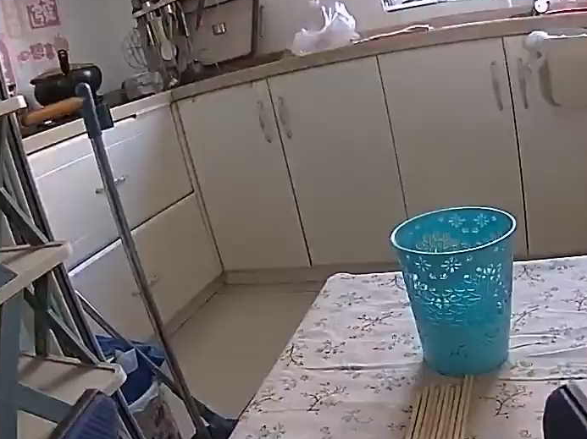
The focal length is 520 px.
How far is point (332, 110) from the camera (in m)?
1.592
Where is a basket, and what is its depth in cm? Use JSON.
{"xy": [451, 253], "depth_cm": 49.9}
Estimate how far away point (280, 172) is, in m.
1.745
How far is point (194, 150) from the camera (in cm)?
181.5
